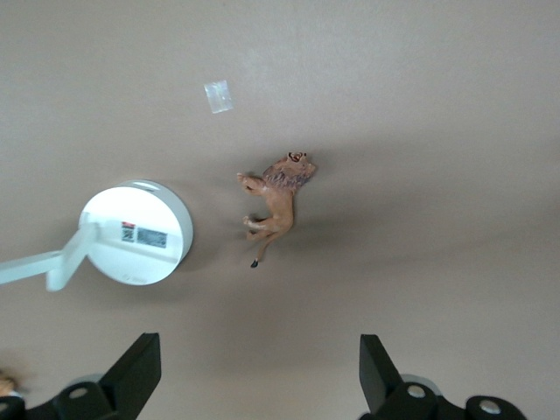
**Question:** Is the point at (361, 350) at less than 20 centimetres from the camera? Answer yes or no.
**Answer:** yes

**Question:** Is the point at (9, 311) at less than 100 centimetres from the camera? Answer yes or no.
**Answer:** yes

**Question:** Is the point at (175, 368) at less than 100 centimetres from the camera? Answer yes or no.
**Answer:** yes

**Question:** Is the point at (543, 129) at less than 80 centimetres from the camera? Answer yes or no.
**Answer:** yes

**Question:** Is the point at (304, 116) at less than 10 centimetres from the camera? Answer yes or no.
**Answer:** no

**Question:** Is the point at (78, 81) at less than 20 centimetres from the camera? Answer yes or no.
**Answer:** no

